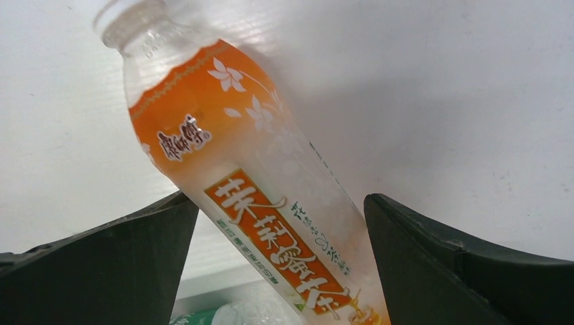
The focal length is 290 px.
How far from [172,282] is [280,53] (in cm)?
12.1

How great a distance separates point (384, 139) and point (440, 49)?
0.06 m

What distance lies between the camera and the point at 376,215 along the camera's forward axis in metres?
0.13

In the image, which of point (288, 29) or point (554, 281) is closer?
point (554, 281)

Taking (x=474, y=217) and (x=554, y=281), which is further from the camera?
(x=474, y=217)

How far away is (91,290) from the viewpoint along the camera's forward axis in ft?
0.22

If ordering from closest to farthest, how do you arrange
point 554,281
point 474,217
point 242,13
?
point 554,281
point 242,13
point 474,217

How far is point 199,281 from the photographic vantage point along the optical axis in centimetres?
21.0

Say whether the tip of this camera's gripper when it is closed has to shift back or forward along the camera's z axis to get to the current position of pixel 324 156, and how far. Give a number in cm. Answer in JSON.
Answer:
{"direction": "forward", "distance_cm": 2.5}

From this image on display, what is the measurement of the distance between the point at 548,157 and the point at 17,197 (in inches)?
13.12

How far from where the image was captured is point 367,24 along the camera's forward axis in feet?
0.49

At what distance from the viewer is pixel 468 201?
18.4 cm

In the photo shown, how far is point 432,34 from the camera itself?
15.0 centimetres

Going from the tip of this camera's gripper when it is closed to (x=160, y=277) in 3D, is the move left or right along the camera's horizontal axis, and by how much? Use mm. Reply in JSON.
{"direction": "left", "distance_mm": 43}

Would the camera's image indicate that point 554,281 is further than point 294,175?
No

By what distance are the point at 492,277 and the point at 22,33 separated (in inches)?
8.80

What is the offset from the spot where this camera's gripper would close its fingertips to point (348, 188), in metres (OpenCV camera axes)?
(0.042, -0.001, 0.032)

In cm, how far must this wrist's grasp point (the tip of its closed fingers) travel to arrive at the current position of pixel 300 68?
6.9

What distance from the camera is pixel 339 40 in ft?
0.50

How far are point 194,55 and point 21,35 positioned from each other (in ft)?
0.39

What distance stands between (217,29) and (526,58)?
0.16 meters

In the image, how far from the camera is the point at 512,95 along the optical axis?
0.16 m

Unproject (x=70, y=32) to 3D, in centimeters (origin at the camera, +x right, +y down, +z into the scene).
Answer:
(-11.3, -6.8, 15.2)

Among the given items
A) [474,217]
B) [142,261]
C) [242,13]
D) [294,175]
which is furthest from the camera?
[474,217]

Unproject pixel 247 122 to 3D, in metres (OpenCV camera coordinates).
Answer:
(-0.013, -0.014, 0.105)

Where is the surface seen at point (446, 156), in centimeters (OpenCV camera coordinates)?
(9.7, -0.3, 17.3)

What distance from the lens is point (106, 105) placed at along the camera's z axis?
0.544ft
